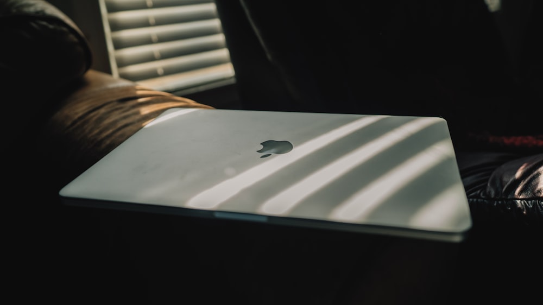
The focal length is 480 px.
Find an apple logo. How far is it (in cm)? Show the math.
Position in the image: (275, 147)
Opposite edges: (256, 151), (291, 145)
Apparent size = √((291 − 256)² + (151 − 145)²) = 36 px
Real size ≈ 3.5 cm
Depth = focal length × real size / apparent size = 480 × 3.5 / 36 = 46.7 cm
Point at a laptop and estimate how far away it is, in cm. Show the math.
Position in the image: (287, 173)
Opposite edges: (69, 183), (460, 179)
Apparent size = √((460 − 69)² + (183 − 179)²) = 391 px
Real size ≈ 34.9 cm
Depth = focal length × real size / apparent size = 480 × 34.9 / 391 = 42.8 cm
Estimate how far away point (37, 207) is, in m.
0.608
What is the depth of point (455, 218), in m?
0.357
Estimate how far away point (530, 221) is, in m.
0.509
